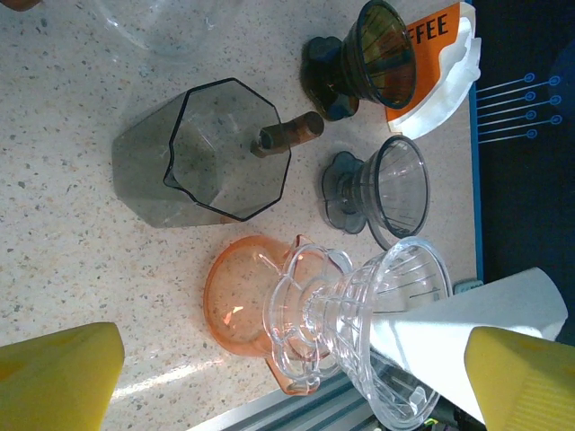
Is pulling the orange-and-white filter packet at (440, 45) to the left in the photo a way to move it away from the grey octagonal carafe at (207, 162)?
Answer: no
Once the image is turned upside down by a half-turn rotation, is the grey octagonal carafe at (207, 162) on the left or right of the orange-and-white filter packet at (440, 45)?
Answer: right
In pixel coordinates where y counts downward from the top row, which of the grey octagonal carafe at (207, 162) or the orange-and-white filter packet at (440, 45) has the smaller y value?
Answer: the orange-and-white filter packet
